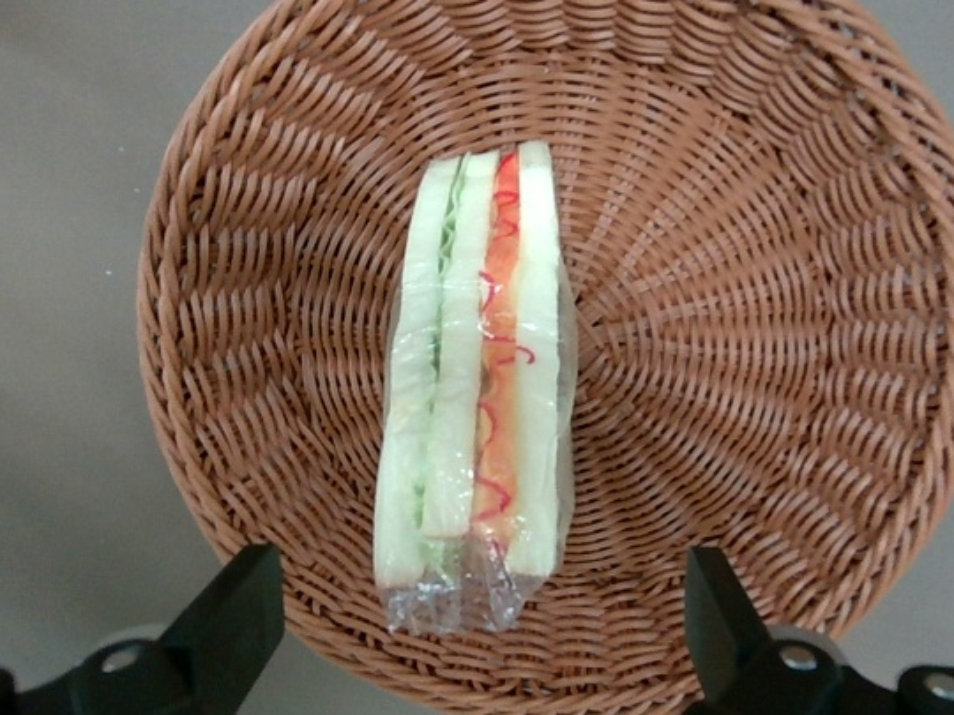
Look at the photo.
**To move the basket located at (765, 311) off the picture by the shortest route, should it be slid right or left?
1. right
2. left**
1.

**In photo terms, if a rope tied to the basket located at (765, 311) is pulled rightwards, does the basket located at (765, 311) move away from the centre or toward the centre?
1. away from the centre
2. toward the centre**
1.

